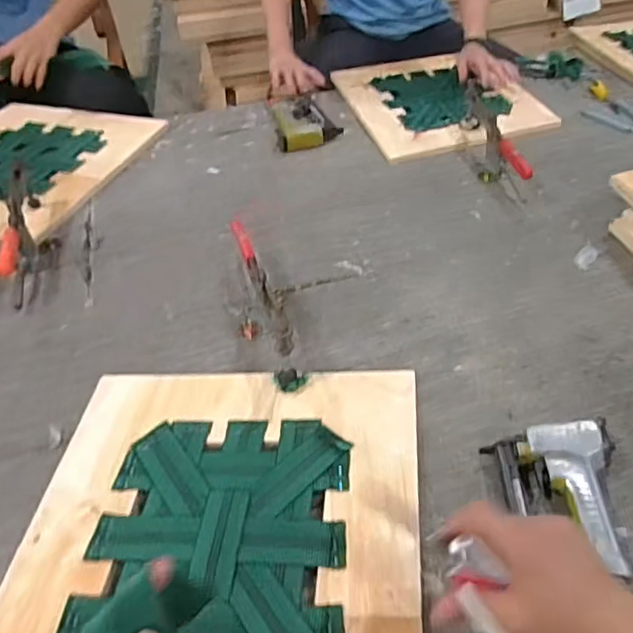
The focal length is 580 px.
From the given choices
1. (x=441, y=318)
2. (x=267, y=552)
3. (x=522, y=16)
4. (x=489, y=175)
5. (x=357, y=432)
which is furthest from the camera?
(x=522, y=16)

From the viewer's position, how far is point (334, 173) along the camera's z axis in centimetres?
112.0

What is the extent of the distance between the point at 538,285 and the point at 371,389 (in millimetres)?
316

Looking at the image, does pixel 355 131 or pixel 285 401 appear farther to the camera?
pixel 355 131

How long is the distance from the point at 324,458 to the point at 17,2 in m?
1.431

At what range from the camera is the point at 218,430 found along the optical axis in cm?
72.0

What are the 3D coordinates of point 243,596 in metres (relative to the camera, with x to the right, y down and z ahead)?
(-0.066, 0.262, 0.586)

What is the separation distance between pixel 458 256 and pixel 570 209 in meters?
0.242

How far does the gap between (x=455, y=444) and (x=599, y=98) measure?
97.0 cm

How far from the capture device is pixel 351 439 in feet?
2.275

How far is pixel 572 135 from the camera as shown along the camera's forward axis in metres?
1.132

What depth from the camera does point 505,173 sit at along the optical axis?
1.043 m

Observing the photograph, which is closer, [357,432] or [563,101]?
[357,432]

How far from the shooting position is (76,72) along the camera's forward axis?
141.6 cm

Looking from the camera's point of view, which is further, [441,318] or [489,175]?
[489,175]

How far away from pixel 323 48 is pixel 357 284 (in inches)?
38.23

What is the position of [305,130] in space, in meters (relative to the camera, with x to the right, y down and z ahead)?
(-0.021, -0.389, 1.198)

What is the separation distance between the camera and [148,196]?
3.706 ft

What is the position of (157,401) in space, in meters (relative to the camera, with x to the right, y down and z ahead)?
(-0.193, 0.102, 0.758)

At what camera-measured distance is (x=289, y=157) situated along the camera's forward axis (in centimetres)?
117.7

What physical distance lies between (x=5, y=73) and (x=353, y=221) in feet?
3.062

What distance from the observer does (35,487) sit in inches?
28.07

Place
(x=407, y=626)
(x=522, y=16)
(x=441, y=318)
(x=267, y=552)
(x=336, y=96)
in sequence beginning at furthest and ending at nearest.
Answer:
(x=522, y=16)
(x=336, y=96)
(x=441, y=318)
(x=267, y=552)
(x=407, y=626)
